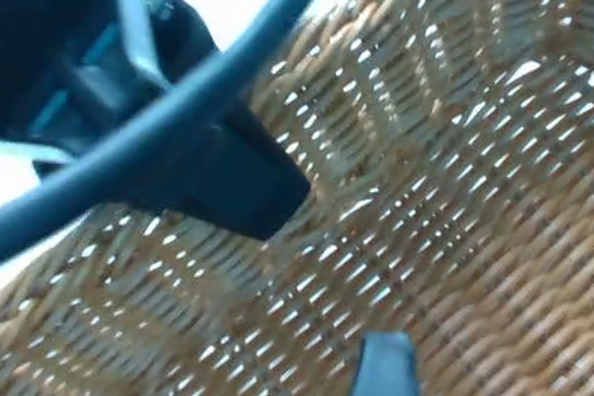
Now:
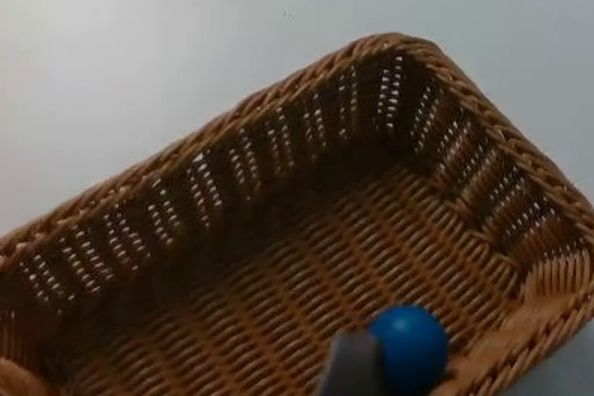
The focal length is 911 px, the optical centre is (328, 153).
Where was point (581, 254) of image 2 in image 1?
out of view
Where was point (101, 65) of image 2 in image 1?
hidden
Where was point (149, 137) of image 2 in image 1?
hidden
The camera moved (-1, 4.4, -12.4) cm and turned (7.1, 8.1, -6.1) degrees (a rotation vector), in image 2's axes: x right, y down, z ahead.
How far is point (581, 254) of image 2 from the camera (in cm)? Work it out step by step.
In image 1: out of view, so can't triangulate
Depth by eye ≈ 47.4 cm
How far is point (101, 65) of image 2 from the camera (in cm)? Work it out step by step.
In image 1: hidden, so can't triangulate
Depth by eye ≈ 57.4 cm
